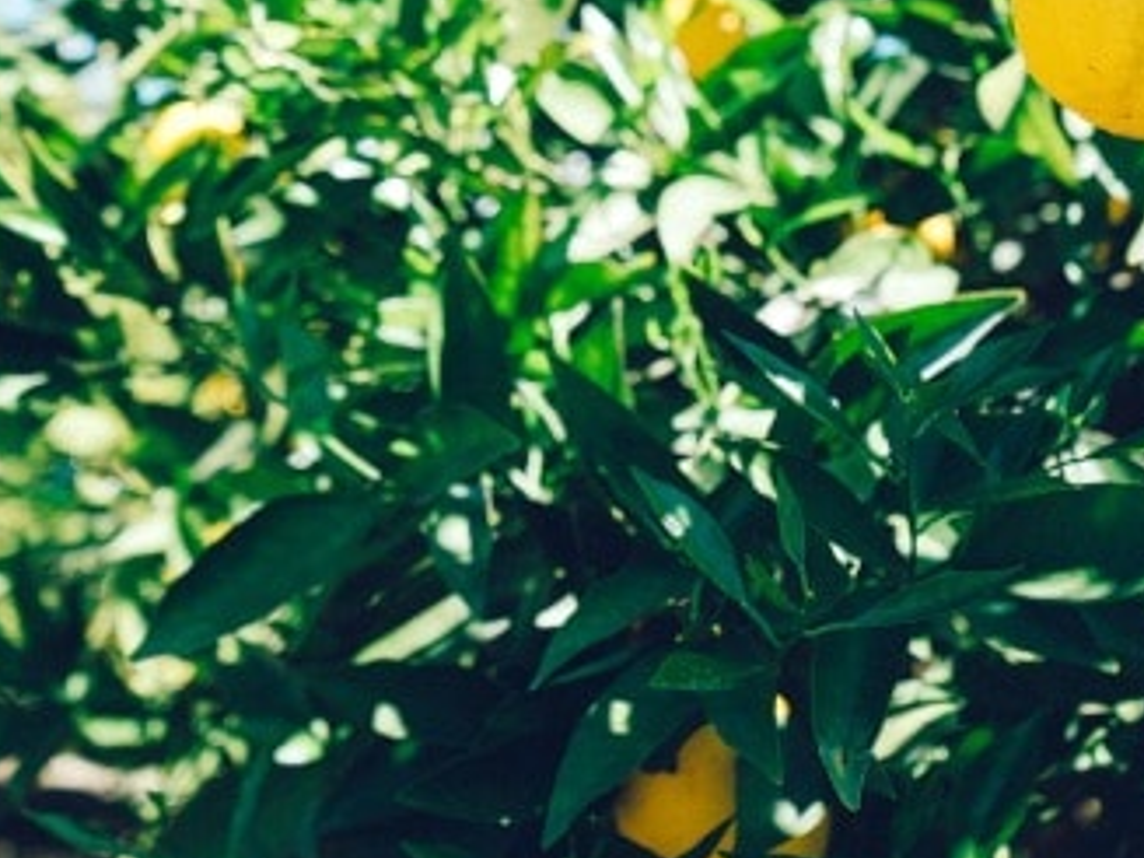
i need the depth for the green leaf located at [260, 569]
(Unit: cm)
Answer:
Around 60.0 cm
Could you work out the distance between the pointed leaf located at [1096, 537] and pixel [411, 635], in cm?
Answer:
Around 23.9 cm
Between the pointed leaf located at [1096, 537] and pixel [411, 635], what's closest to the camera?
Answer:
The pointed leaf located at [1096, 537]
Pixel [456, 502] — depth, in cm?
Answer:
Around 62.9 cm
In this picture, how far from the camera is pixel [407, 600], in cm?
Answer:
Around 69.8 cm
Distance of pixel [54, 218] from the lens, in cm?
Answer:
Around 73.3 cm
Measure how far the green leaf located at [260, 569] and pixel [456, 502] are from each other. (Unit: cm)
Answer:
Around 6.3 cm
